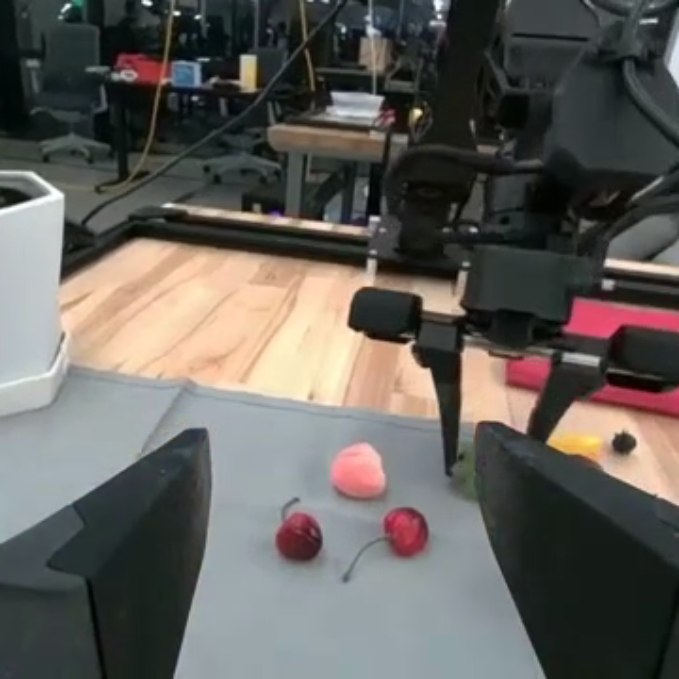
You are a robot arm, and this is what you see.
Please give the horizontal and the vertical move that line up the jaws with the red toy fruit at (300, 536).
Jog 0.2 cm to the left and 13.8 cm down.

How far does the TCP still need to travel forward to reach the level of the red toy fruit at (300, 536)?
About 15.8 cm, forward only.

